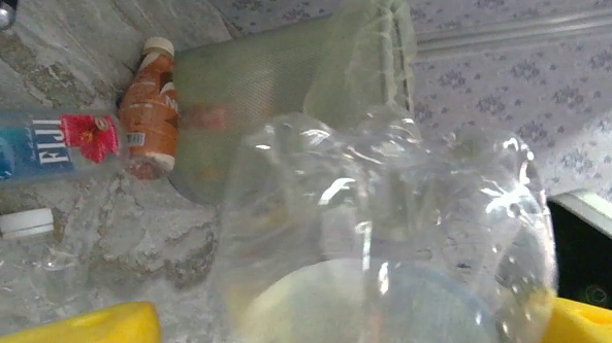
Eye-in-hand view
If the photo were rotated a quarter turn clockwise, would the Fiji bottle at x=62, y=139 end up nearer the top or bottom?
top
To move the small brown bottle at x=150, y=118 away from the middle of the image, do I slide it left or right?
left
